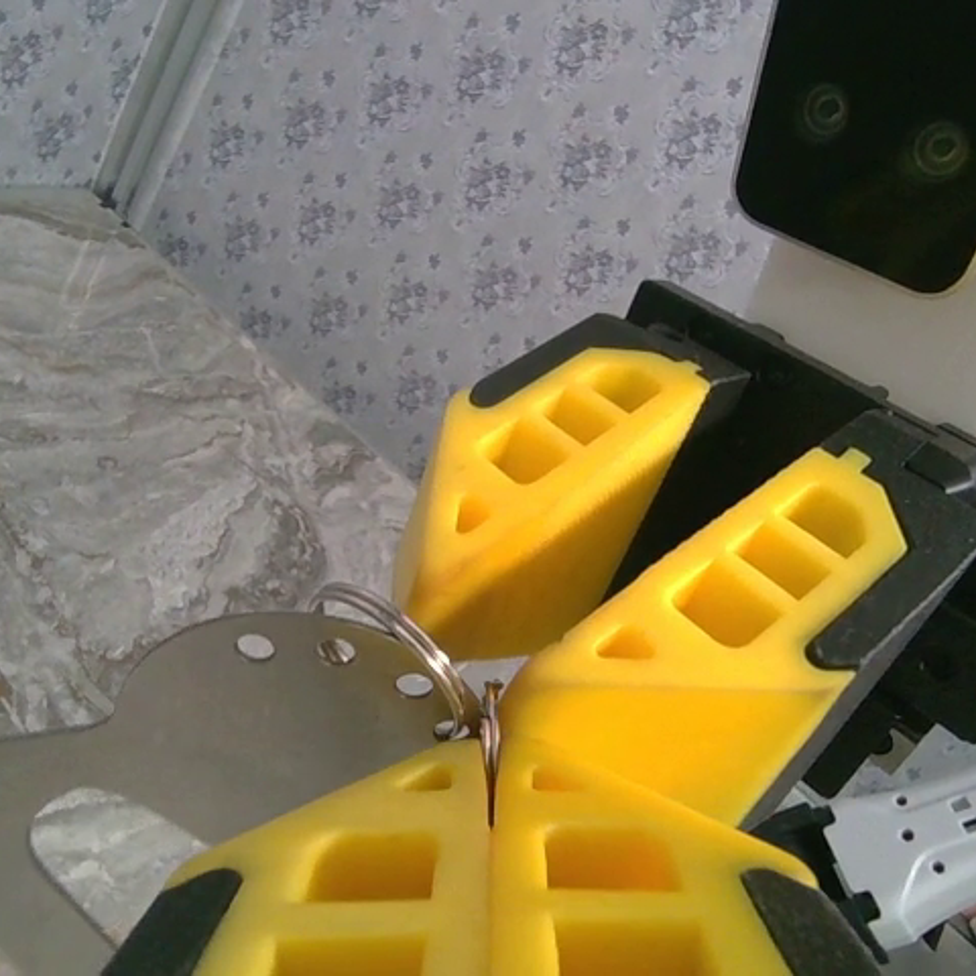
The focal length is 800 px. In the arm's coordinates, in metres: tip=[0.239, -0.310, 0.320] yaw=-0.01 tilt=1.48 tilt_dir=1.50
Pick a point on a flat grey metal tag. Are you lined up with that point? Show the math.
Flat grey metal tag: at (161, 745)
Spot straight below the gripper: (486, 789)
Gap right in the image ≈ -0.033 m
Gap up in the image ≈ 0.008 m
Image right, in the arm's axes = (cos(yaw), sin(yaw)) = (cos(-0.01), sin(-0.01)) = (1.000, -0.010)
Image up, in the arm's axes = (-sin(yaw), cos(yaw)) = (0.010, 1.000)
Move = gap right × image right + gap up × image up = -0.033 × (1.000, -0.010) + 0.008 × (0.010, 1.000) = (-0.033, 0.008) m
Goal = tip + move = (0.239, -0.310) + (-0.033, 0.008) = (0.206, -0.302) m
Length of the move = √((-0.033)² + 0.008²) = 0.034 m
Lined up (within 0.02 m)? 0.034 ≥ 0.02, so no
